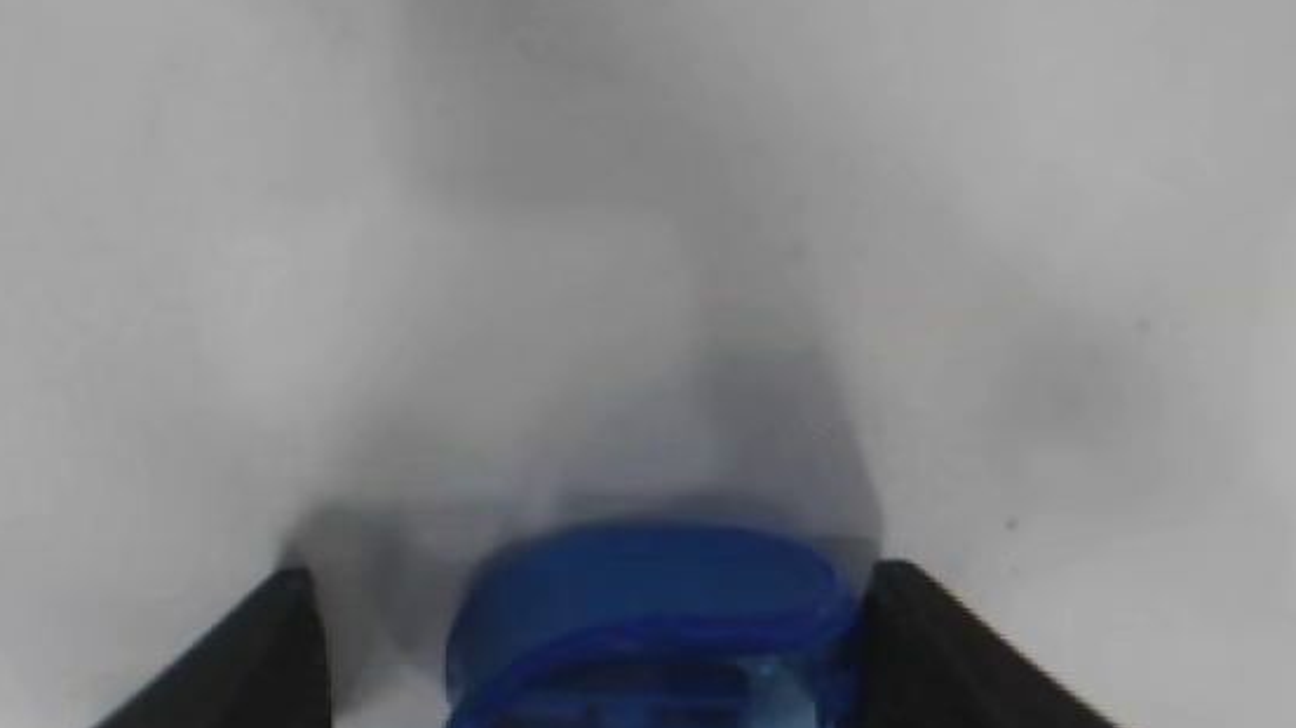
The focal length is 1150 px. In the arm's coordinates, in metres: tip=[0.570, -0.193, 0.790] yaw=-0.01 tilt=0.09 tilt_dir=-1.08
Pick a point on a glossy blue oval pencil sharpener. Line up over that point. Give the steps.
Glossy blue oval pencil sharpener: pixel (651, 682)
Where the gripper would land: (580, 597)
Gap right in the picture: about 0.005 m
Gap up in the picture: about 0.006 m (measured in the arm's xy plane; from this camera angle, the point appears below the landing spot)
Picture right, in the arm's axes = (cos(yaw), sin(yaw)) = (cos(-0.01), sin(-0.01)) = (1.000, -0.010)
Picture up, in the arm's axes = (-sin(yaw), cos(yaw)) = (0.010, 1.000)
Move = gap right * picture right + gap up * picture up = 0.005 * (1.000, -0.010) + 0.006 * (0.010, 1.000) = (0.005, 0.006) m
Goal = tip + move = (0.570, -0.193) + (0.005, 0.006) = (0.575, -0.187) m
Distance to move = sqrt(0.005^2 + 0.006^2) = 0.008 m
Lined up already (within 0.02 m)? 0.008 < 0.02, so yes
